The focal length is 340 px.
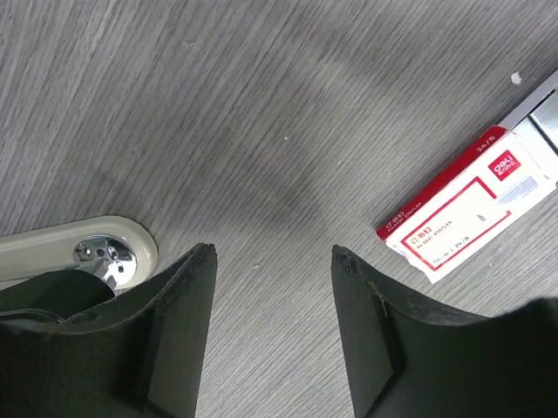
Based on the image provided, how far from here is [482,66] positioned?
135mm

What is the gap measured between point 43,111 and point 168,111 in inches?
1.98

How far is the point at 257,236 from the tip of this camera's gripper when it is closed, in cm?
1.8

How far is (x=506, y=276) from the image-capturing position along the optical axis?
0.592 feet

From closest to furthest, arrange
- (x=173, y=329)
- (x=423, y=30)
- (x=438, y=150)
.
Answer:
(x=173, y=329)
(x=423, y=30)
(x=438, y=150)

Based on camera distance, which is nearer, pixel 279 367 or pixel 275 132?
pixel 275 132

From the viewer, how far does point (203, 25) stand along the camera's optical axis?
0.412 ft

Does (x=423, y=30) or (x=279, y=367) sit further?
(x=279, y=367)

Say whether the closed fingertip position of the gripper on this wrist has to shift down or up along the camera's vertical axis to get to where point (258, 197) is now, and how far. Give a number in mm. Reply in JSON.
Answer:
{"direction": "up", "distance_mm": 24}

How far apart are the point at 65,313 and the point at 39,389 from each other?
3.06 inches

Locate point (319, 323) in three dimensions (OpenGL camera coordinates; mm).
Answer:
(22, -63, -190)

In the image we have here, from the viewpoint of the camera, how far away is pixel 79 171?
5.81 inches

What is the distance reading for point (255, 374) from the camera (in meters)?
0.205

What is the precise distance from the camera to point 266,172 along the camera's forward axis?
0.495 ft

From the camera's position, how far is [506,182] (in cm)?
14.4

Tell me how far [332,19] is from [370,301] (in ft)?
0.334

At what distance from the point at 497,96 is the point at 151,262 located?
169 mm

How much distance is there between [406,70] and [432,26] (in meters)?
0.017

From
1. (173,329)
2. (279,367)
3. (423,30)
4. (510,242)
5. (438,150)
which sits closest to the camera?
(173,329)

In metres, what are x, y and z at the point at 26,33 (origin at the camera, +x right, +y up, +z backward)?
(-0.093, 0.065, -0.125)

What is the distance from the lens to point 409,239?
0.155m

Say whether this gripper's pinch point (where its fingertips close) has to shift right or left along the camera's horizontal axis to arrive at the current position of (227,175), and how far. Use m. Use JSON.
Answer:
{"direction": "left", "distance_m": 0.019}

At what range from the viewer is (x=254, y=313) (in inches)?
7.28

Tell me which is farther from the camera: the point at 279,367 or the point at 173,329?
the point at 279,367

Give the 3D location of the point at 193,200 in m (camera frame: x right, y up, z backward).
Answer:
(-0.039, 0.005, -0.155)

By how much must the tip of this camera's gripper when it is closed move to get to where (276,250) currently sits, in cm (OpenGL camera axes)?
(0.2, -0.1, -1.9)
